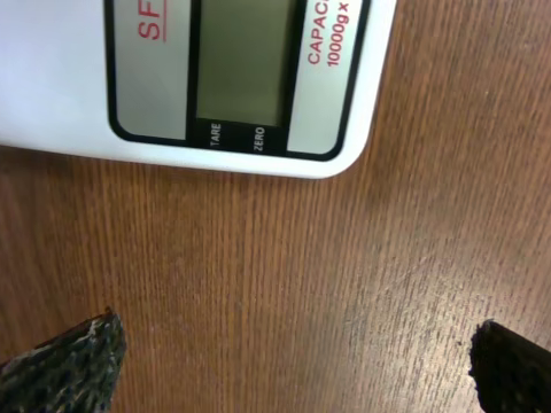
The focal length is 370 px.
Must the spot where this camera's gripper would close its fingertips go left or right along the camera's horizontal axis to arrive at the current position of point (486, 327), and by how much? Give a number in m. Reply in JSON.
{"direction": "right", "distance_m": 0.046}

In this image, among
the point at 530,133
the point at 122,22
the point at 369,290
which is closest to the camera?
the point at 122,22

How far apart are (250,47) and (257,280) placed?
2.99 inches

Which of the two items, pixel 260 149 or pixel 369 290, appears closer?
pixel 260 149

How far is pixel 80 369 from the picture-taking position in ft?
0.259

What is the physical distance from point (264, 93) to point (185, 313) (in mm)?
86

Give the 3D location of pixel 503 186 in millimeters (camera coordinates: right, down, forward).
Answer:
(72, -6, 112)

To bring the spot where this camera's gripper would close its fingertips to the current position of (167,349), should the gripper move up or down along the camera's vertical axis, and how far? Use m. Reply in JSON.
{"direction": "down", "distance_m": 0.020}

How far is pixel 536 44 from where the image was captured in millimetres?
96

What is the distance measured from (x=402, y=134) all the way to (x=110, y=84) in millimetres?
77

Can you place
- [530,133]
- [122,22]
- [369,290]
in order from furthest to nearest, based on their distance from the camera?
[369,290], [530,133], [122,22]

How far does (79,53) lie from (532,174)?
127mm

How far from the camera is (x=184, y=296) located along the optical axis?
0.134m

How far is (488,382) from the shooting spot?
0.283 ft

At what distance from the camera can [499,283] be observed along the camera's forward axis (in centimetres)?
12.5

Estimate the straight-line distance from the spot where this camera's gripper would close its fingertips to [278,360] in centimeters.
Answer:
5.4

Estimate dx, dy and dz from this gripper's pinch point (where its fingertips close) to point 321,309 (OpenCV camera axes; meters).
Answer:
(0.010, 0.003, 0.038)

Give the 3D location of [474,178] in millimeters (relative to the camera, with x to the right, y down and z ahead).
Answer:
(62, -9, 111)

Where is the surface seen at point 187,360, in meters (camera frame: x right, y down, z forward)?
(-0.033, 0.059, 0.145)

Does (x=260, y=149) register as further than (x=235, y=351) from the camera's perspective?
No

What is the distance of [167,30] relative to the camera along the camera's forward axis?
0.269ft

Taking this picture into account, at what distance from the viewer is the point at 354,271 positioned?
126 mm

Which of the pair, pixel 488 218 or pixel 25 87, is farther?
pixel 488 218

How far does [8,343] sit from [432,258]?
0.158 meters

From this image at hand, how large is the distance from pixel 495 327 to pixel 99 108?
0.106 m

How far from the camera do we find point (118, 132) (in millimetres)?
90

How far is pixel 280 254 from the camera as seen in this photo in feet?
0.411
